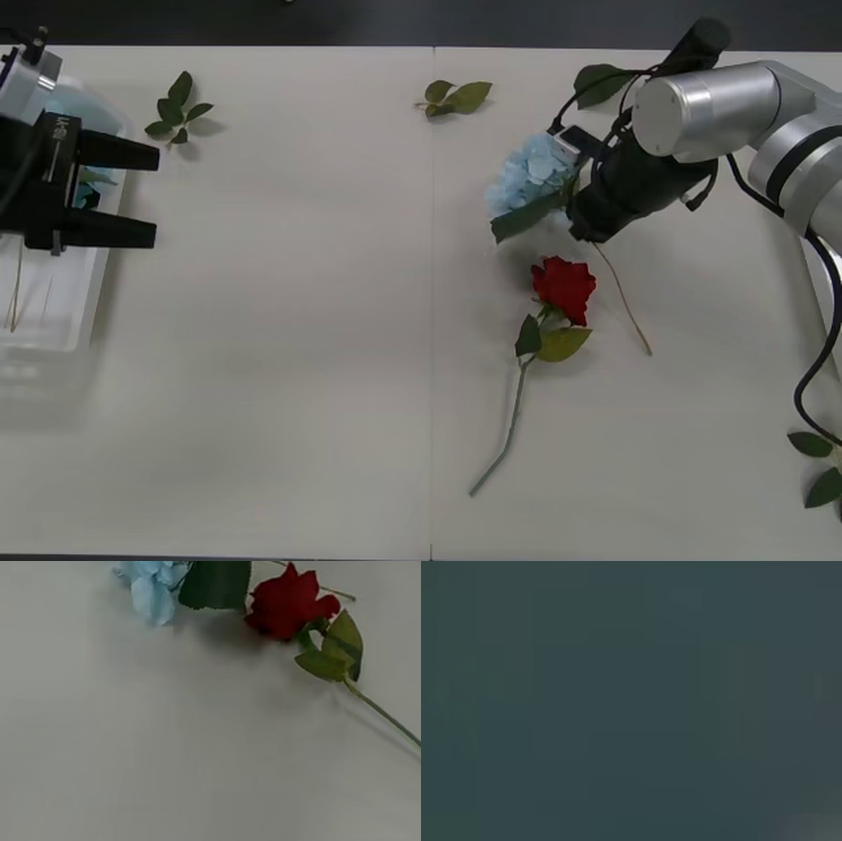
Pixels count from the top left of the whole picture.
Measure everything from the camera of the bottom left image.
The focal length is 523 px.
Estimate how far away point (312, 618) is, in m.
0.529
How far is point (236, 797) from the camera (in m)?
0.428
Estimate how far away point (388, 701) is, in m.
0.556
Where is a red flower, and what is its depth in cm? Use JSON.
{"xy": [287, 601], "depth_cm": 51.0}
